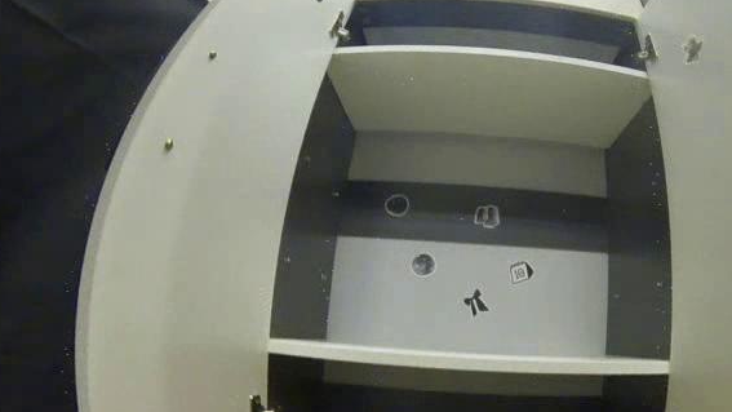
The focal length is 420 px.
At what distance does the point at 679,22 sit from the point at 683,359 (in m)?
0.462

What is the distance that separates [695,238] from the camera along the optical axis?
316 mm

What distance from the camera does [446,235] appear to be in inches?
26.13

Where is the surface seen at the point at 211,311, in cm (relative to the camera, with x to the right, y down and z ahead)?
(-13.2, 9.0, 31.7)

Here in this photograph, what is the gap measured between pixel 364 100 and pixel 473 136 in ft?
0.688

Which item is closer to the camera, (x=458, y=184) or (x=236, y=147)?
(x=236, y=147)

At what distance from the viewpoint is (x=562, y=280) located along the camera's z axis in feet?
1.973

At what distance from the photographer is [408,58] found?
545 mm

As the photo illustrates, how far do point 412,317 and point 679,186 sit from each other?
1.472 feet

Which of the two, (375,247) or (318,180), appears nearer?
(318,180)

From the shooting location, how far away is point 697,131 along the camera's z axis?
1.079 feet

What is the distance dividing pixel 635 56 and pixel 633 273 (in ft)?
1.259

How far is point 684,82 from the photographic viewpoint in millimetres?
357

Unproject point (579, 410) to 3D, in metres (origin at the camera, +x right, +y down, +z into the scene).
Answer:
(0.319, 0.351, 0.495)

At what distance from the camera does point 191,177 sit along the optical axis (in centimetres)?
29.8

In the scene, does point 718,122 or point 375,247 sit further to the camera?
point 375,247

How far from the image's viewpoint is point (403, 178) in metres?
0.712

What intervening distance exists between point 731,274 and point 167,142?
461mm

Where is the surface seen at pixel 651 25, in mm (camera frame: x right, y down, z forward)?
(369, -332, 443)

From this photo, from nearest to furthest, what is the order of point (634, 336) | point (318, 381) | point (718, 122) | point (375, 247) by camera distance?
point (718, 122) < point (634, 336) < point (318, 381) < point (375, 247)

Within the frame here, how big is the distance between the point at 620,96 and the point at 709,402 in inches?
19.11

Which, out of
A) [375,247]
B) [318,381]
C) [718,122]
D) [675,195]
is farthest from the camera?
[375,247]

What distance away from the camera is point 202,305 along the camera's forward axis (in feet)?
1.003
